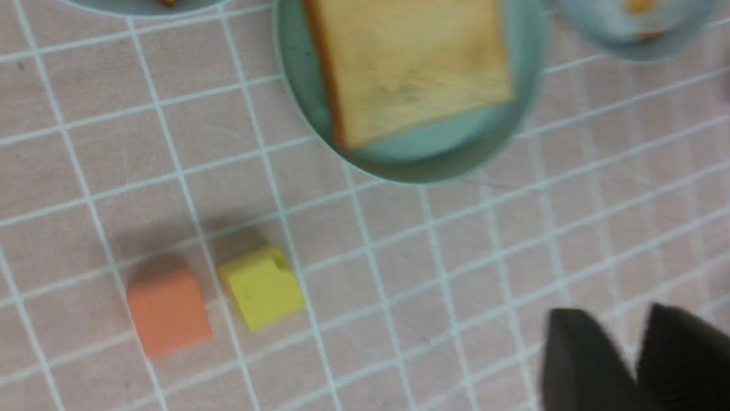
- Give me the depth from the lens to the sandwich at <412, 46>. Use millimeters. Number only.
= 370
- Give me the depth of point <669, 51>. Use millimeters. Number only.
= 511
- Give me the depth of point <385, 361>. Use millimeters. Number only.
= 414
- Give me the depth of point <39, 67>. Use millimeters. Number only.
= 327
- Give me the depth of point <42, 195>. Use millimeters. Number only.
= 330
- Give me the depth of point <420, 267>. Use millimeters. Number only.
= 424
